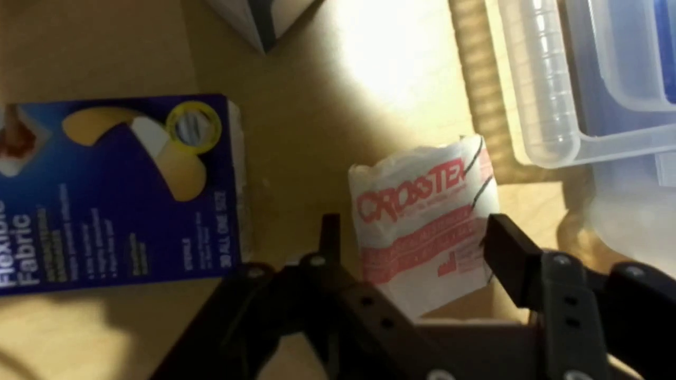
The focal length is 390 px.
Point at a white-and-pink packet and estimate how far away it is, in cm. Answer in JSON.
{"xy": [422, 200], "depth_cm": 15.6}
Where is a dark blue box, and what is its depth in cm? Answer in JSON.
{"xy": [116, 196], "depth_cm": 14.4}
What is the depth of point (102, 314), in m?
0.18
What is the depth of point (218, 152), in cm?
14.7
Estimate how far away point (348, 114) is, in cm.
18.3
